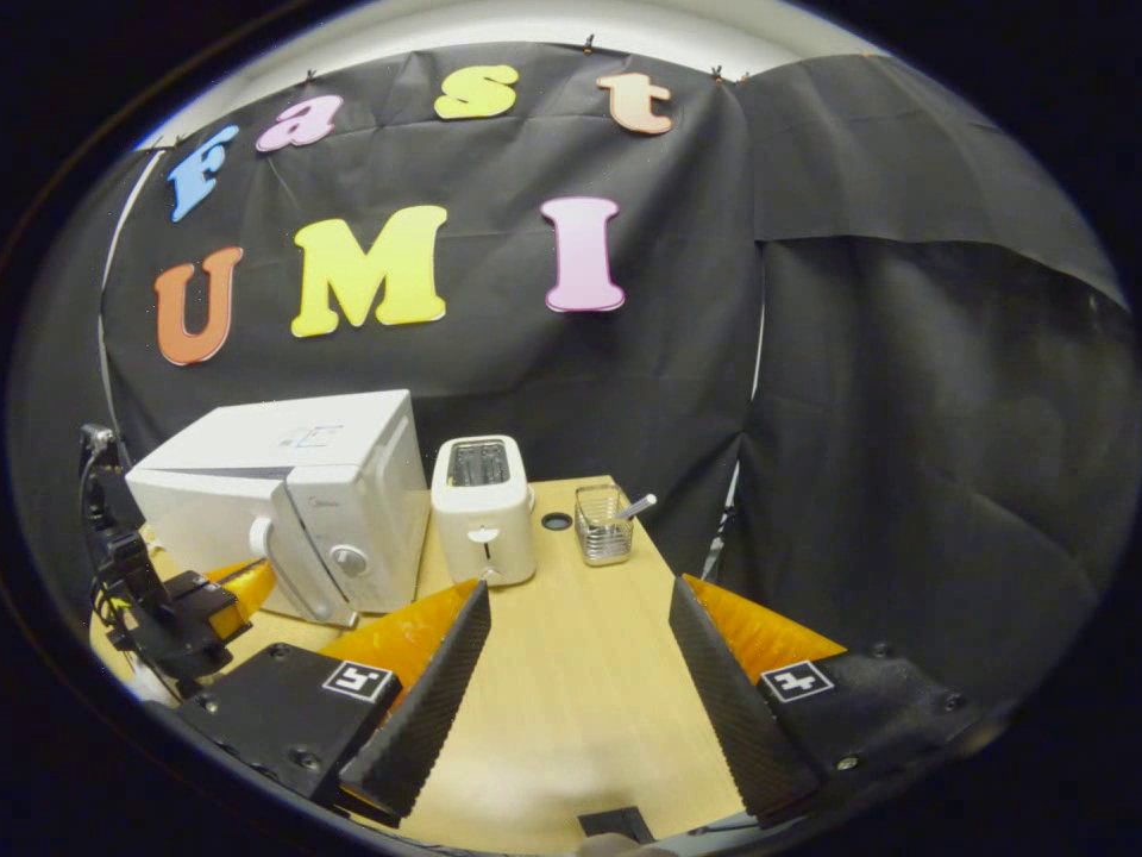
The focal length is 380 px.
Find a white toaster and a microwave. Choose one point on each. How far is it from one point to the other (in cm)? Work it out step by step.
White toaster: pixel (482, 492), depth: about 44.6 cm
Microwave: pixel (286, 483), depth: about 30.8 cm
Gap in the image plane: about 18.8 cm
Depth gap = 44.6 - 30.8 = 13.8 cm
Straight-line distance = sqrt(gap in the image plane^2 + depth gap^2) = sqrt(18.8^2 + 13.8^2) = 23.3 cm
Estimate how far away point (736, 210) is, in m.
0.691
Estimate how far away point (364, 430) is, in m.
0.418
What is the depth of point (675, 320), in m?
0.810
